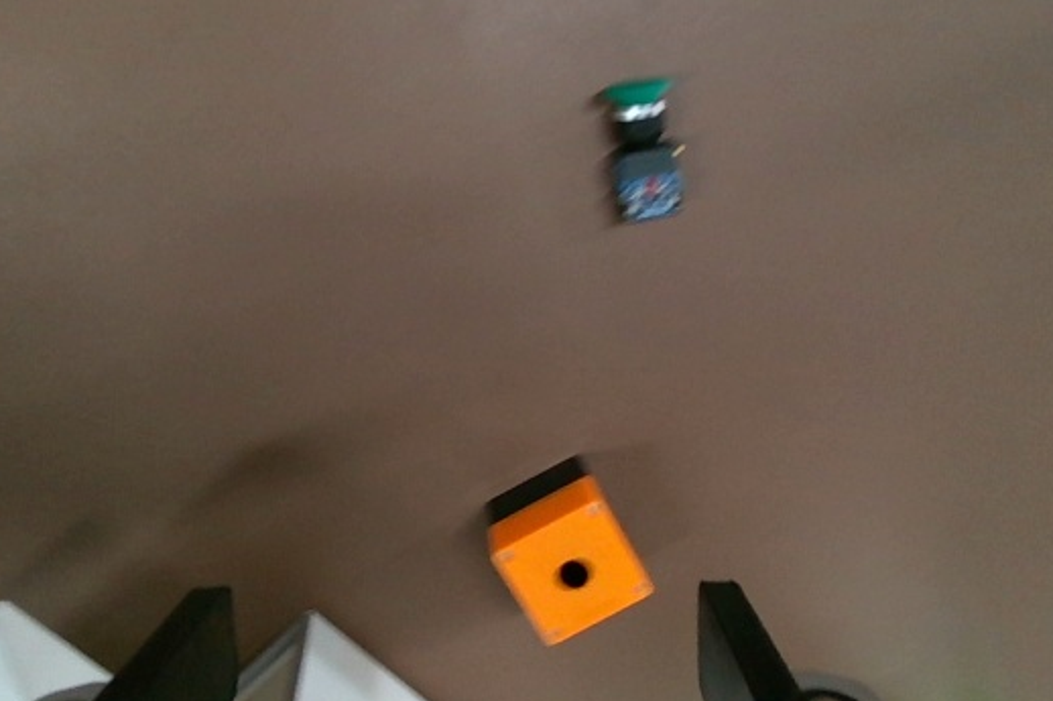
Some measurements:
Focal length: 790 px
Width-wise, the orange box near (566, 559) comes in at 3.0 in.
